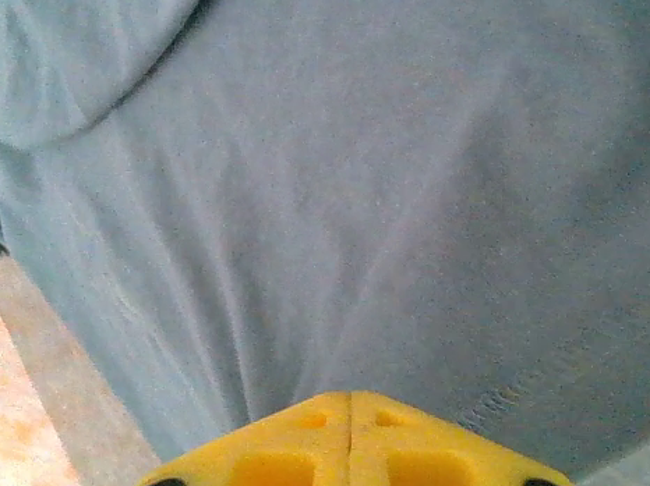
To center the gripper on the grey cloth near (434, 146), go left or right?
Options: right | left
right
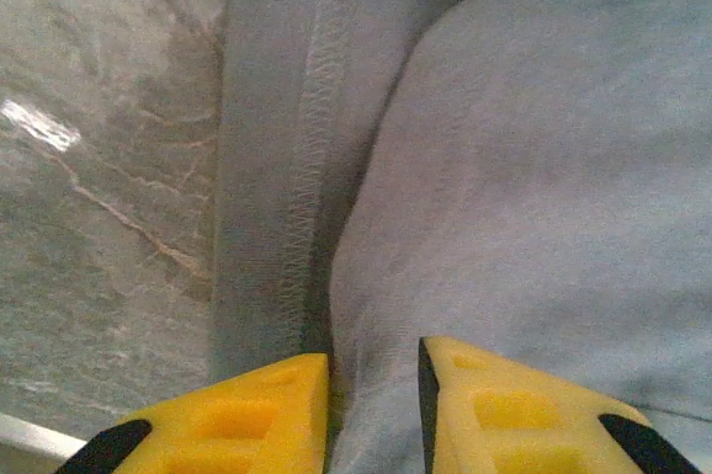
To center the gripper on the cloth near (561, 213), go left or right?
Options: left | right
right
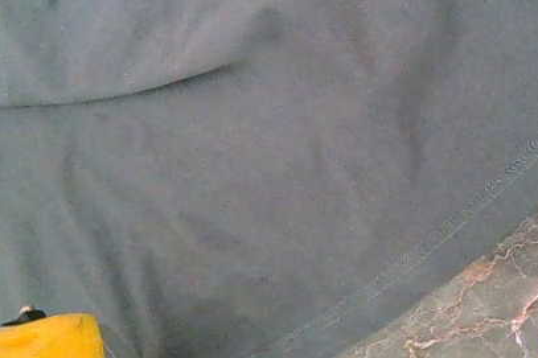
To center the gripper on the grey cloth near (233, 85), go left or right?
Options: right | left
left
